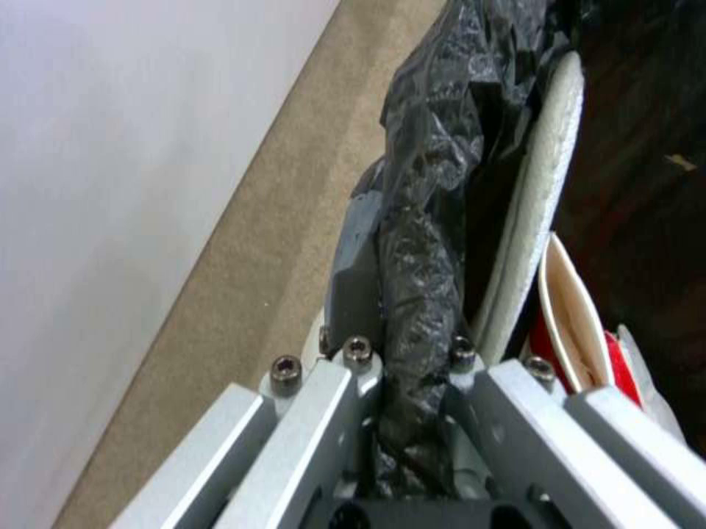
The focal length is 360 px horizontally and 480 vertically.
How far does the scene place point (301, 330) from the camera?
55.0cm

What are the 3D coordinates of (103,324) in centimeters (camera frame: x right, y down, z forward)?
(-28.2, 5.2, 40.6)

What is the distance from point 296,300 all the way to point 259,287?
6.1 centimetres

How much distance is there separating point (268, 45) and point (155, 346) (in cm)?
40.7

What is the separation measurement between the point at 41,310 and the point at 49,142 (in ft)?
0.38

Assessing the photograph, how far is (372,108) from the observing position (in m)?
0.80

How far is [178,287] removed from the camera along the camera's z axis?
53.8cm

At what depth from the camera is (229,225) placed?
61.1 centimetres

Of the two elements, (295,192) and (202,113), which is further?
(295,192)

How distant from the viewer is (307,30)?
78.7cm

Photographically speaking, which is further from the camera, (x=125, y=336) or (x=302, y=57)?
(x=302, y=57)

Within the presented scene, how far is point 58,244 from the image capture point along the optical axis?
1.054ft

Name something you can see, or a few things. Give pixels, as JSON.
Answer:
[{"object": "white slipper", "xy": [540, 183]}, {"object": "red-white carton", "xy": [582, 331]}, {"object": "black bag", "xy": [429, 146]}]

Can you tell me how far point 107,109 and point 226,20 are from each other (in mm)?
212

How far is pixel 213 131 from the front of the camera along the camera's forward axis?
0.52m

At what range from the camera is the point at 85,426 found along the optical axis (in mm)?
422

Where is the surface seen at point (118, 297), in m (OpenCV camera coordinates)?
(-0.272, 0.029, 0.418)

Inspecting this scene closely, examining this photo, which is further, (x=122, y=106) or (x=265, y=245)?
(x=265, y=245)
